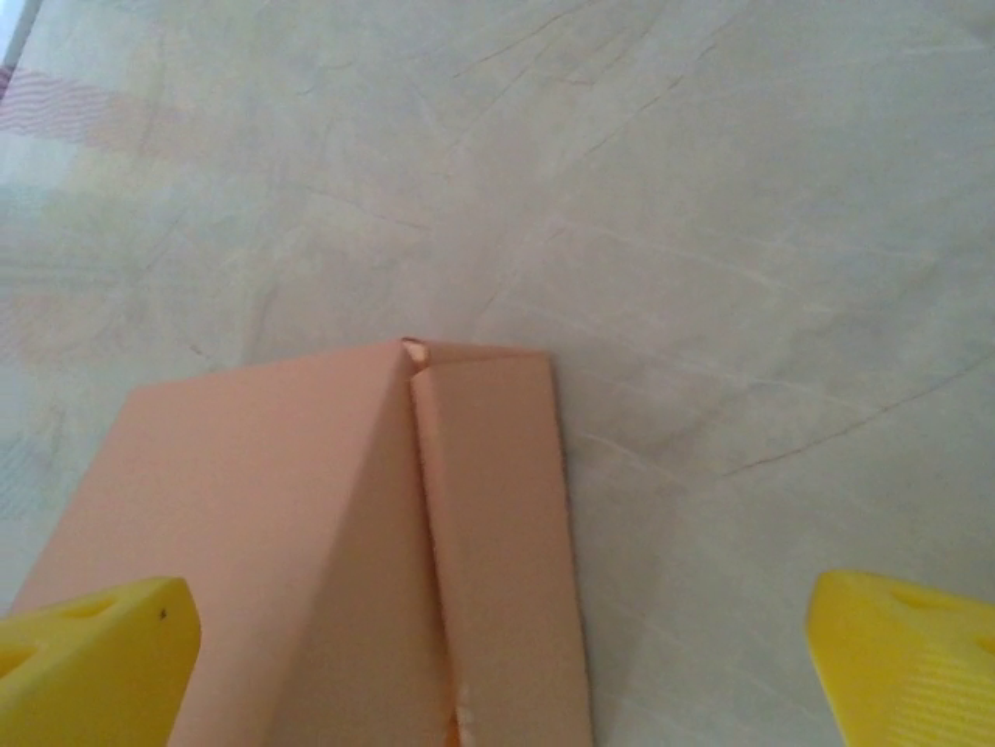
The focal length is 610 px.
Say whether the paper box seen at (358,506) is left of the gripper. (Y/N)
Y
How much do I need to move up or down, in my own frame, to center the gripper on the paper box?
up by 0.6 centimeters
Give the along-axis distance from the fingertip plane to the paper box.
1.6 centimeters
